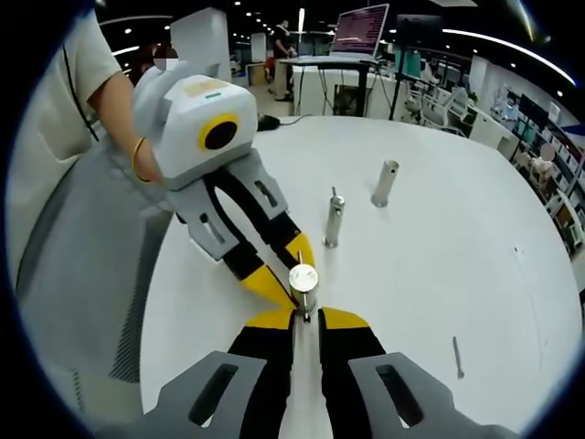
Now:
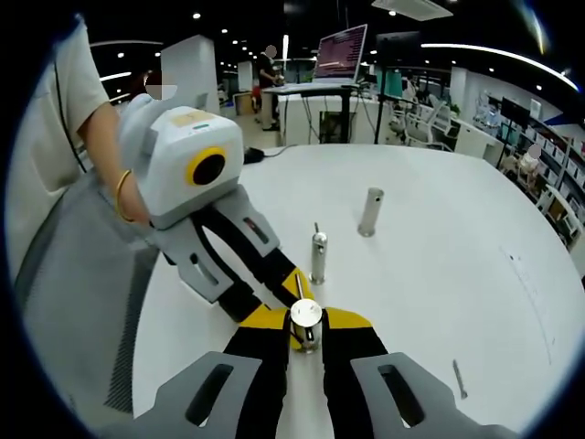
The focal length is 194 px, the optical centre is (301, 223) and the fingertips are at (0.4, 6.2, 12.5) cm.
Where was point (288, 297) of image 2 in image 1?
[290, 260]
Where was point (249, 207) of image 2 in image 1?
[261, 170]
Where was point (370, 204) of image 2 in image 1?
[385, 175]
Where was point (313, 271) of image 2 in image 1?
[327, 234]
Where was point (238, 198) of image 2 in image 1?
[251, 162]
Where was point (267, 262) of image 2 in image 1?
[273, 225]
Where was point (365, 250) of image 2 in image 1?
[377, 219]
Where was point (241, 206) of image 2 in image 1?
[254, 169]
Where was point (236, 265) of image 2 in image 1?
[244, 226]
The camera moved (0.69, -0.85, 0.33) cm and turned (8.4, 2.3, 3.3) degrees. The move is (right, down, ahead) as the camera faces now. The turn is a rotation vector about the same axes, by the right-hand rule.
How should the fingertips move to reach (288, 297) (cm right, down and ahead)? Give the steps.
Match in image 1: (290, 260)
Lens distortion: too large to triangulate
Depth by eye ≈ 13.4 cm
Right of the camera ≈ -1.0 cm
Down from the camera ≈ 5.4 cm
From the fingertips = (right, down, depth) - fingertips = (-1.0, 5.4, 13.4) - (0.4, 6.2, 12.5) = (-1.4, -0.8, 0.9) cm
Is that point where the fingertips would close? maybe
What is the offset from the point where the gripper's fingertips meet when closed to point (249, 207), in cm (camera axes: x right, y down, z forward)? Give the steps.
Match in image 1: (261, 170)
Lens distortion: small
With the camera's turn undone = (261, 170) rotated by (-8.4, -2.3, -3.3) degrees = (252, 202)
Shift in y = 202 - 207 = -5 px, too small to triangulate
Depth by eye ≈ 15.0 cm
Right of the camera ≈ -4.2 cm
Down from the camera ≈ -1.3 cm
From the fingertips = (right, down, depth) - fingertips = (-4.2, -1.3, 15.0) - (0.4, 6.2, 12.5) = (-4.6, -7.5, 2.5) cm
Is that point where the fingertips would close? no
